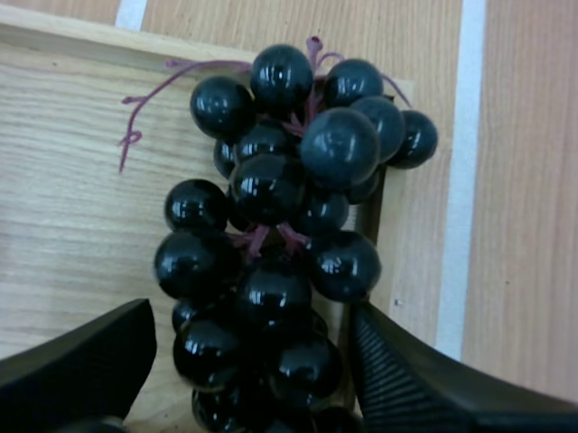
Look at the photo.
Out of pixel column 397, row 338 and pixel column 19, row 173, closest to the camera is pixel column 397, row 338.
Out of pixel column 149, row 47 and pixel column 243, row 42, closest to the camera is pixel column 149, row 47.
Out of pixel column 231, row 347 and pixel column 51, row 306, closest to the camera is pixel column 231, row 347.
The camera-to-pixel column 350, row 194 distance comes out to 11.7 centimetres.
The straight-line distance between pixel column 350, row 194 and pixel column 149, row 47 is 9.8 centimetres.
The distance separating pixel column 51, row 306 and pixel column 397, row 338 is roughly 13.1 centimetres.
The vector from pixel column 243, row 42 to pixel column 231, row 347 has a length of 13.7 centimetres.
